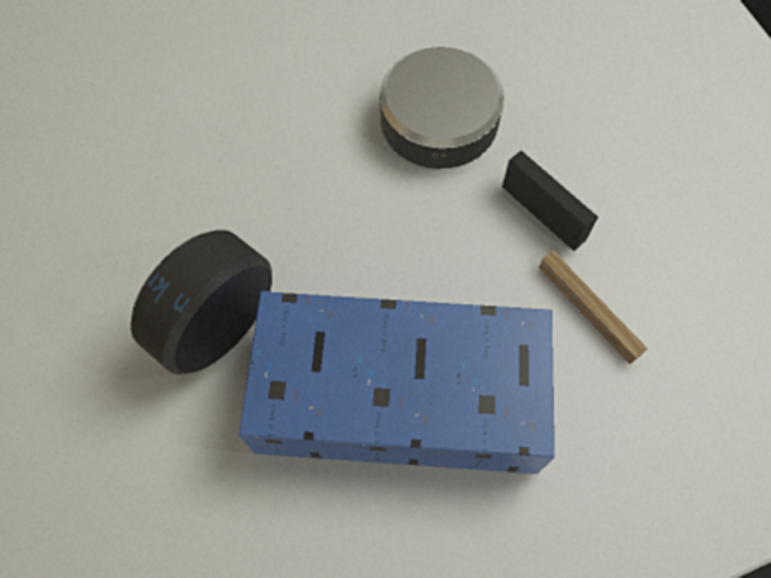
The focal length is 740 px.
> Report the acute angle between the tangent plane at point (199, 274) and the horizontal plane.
Approximately 5 deg
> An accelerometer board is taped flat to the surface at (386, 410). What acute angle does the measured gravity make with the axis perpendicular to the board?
Approximately 0 deg
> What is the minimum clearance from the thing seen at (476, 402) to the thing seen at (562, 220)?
Approximately 0.07m
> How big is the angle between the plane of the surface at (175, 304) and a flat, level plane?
Approximately 23 deg
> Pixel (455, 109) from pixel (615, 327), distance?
Approximately 0.18m
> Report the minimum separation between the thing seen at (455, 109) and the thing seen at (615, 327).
Approximately 0.09m
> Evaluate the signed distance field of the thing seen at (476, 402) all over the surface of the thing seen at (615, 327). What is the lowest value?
Approximately 0.03m
